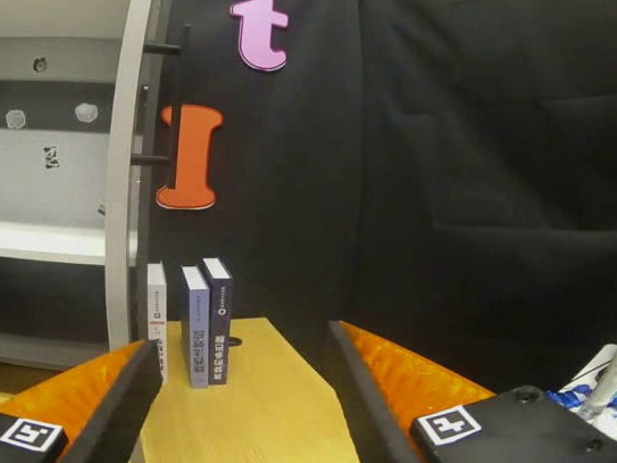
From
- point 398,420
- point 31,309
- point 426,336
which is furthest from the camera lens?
point 426,336

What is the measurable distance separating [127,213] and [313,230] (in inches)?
33.90

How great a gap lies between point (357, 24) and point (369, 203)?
0.667m

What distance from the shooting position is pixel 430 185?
0.962m

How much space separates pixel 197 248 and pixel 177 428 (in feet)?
1.763

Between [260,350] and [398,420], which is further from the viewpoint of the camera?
[260,350]

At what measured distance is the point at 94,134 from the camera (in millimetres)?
612

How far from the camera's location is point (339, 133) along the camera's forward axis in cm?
104.2

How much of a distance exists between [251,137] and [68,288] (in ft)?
2.082

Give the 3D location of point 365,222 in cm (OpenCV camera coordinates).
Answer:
(17.9, -2.9, 112.8)

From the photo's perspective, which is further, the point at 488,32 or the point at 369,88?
the point at 369,88

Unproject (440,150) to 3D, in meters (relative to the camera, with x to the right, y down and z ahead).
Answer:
(0.368, -0.233, 0.924)

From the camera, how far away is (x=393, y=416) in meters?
0.088

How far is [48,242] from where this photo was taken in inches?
16.78

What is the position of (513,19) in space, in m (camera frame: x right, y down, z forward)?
(0.564, -0.558, 0.666)

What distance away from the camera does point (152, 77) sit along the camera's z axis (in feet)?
1.246

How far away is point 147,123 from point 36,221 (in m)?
0.428

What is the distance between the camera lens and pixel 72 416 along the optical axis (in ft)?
0.249

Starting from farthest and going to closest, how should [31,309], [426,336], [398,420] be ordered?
[426,336] → [31,309] → [398,420]

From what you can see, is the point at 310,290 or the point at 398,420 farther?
the point at 310,290

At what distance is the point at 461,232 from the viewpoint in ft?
2.978

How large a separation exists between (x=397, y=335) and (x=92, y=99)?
42.63 inches

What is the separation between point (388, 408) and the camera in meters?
0.092
